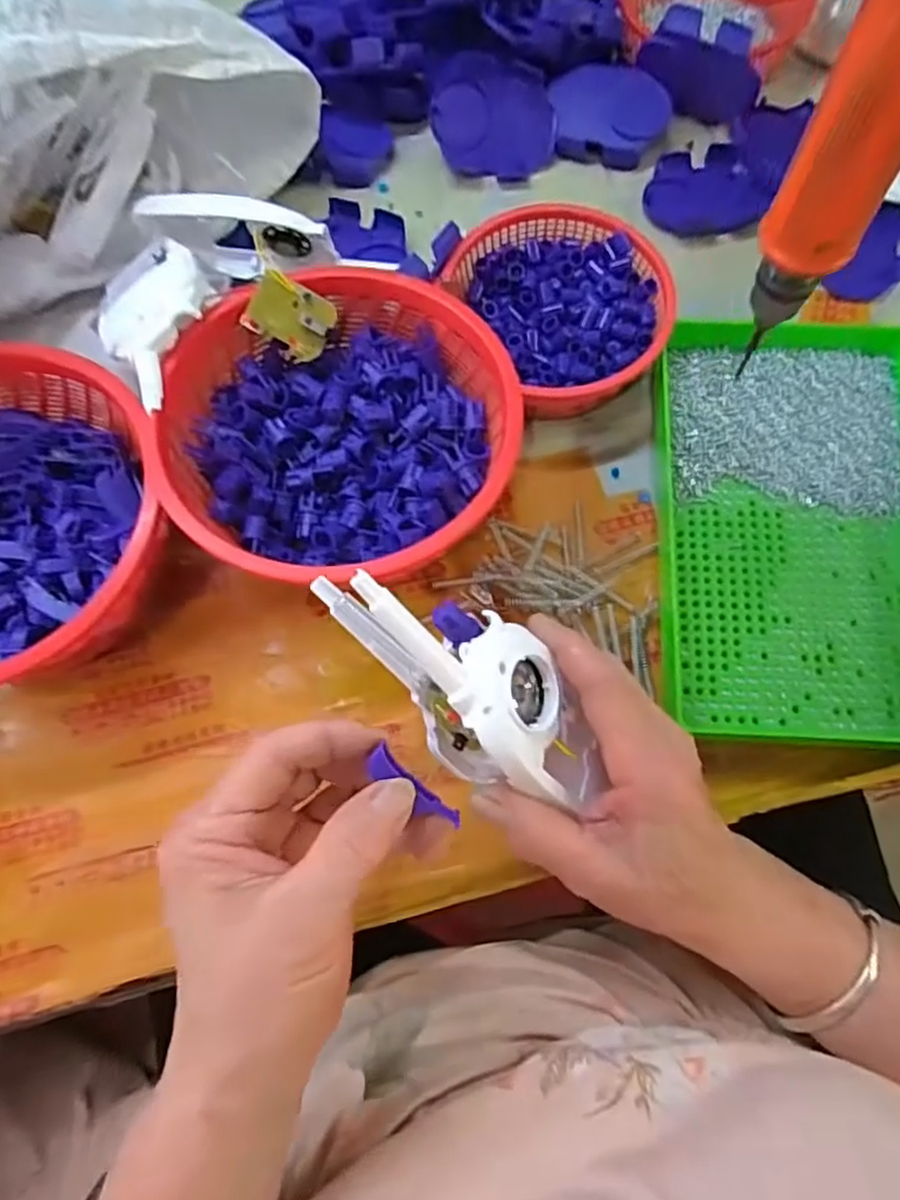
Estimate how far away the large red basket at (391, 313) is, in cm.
36.1
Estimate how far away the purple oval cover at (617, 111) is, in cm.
46.3
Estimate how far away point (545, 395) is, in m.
0.381
